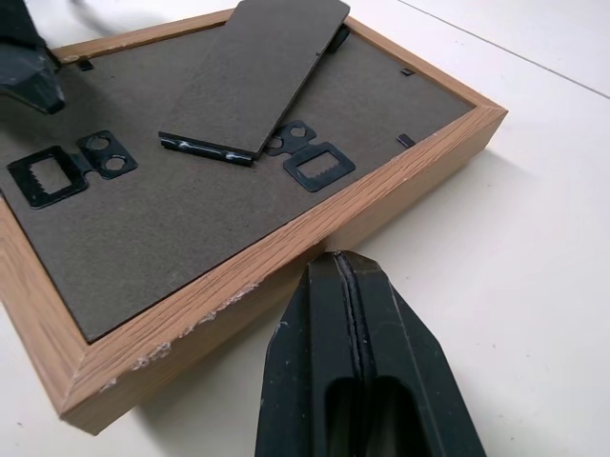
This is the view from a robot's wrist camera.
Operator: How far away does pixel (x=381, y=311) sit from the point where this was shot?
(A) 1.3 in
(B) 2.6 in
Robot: B
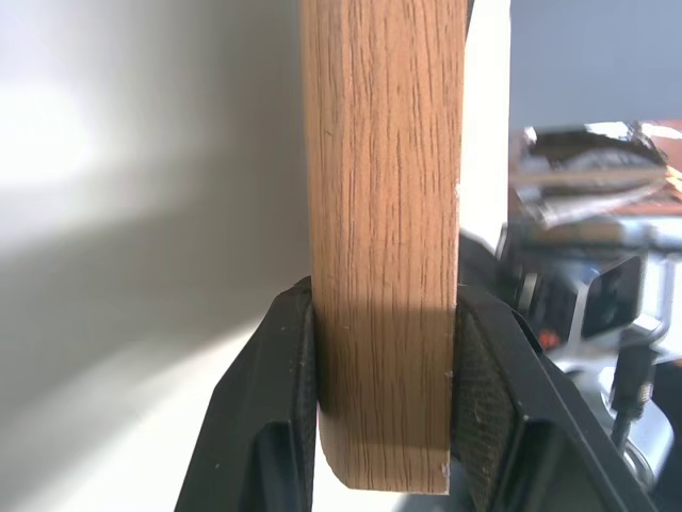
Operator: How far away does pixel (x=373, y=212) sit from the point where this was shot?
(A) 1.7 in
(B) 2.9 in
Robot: B
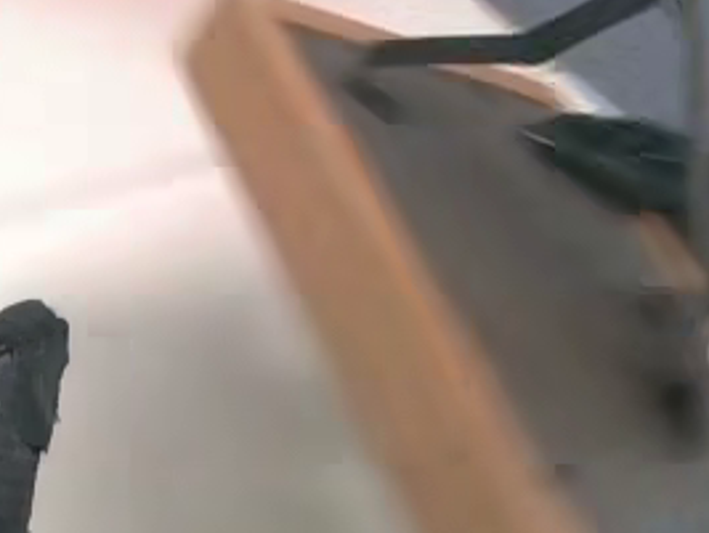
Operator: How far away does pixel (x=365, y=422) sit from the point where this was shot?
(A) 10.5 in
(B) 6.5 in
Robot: B
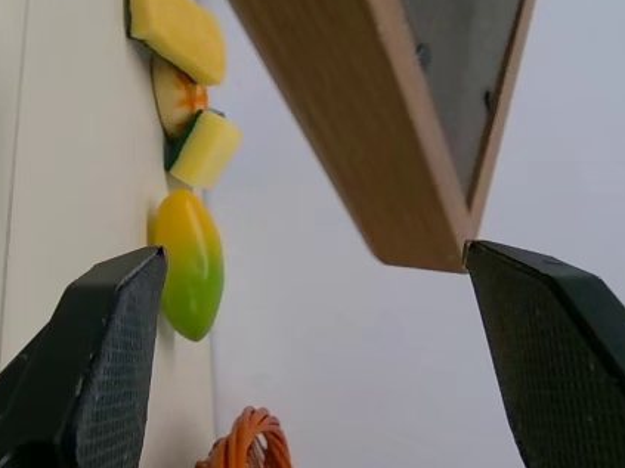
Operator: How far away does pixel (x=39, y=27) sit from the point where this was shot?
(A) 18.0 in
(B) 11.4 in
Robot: B
